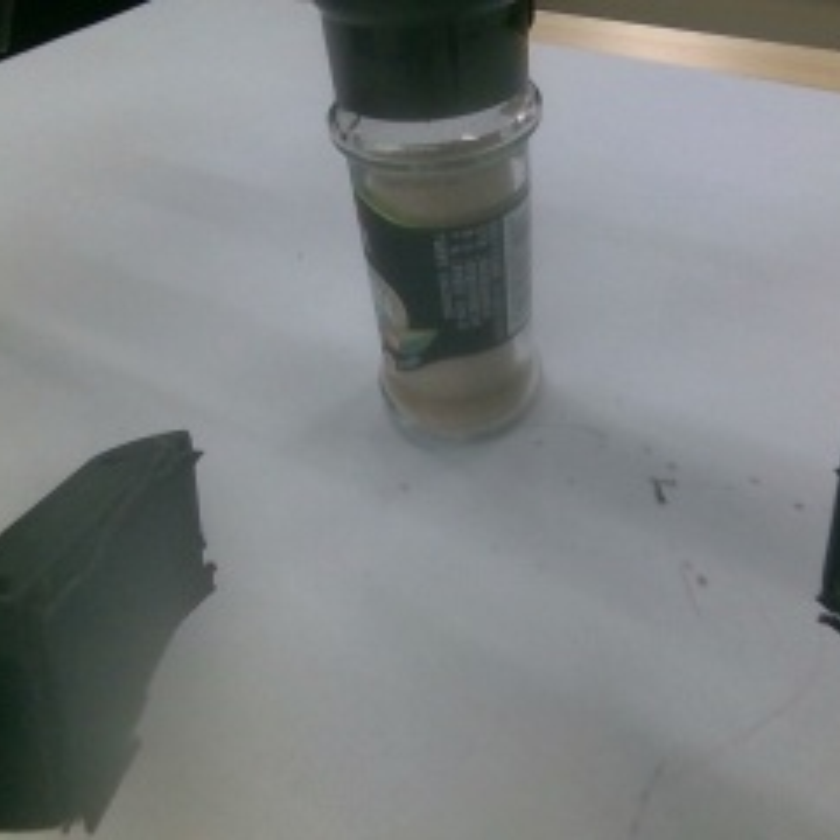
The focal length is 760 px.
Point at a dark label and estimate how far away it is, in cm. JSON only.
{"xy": [453, 271], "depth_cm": 15.5}
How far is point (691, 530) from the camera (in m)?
0.17
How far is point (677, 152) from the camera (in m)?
0.29
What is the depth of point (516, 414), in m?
0.19
